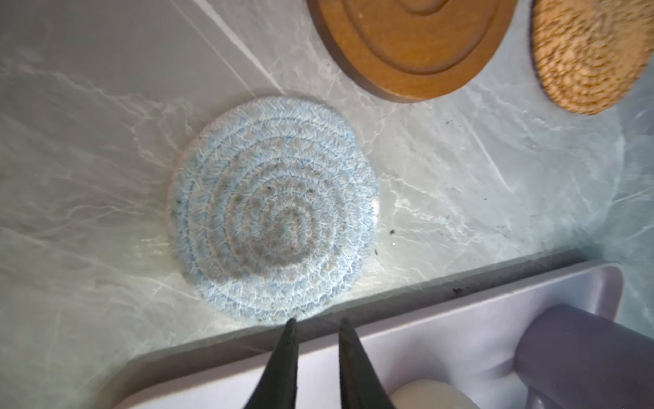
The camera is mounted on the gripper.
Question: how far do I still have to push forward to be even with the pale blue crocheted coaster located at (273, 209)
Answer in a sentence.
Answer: The pale blue crocheted coaster located at (273, 209) lies ahead of the gripper tips, along the gripper axis, by 1.5 inches.

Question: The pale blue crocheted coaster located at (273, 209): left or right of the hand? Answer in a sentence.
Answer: With the gripper as reference, the pale blue crocheted coaster located at (273, 209) sits to the left.

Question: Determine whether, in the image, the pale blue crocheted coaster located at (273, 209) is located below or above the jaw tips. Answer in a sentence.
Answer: In the image, the pale blue crocheted coaster located at (273, 209) is above the jaw tips.

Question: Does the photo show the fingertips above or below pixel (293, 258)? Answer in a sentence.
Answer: In the photo, the fingertips are below pixel (293, 258).

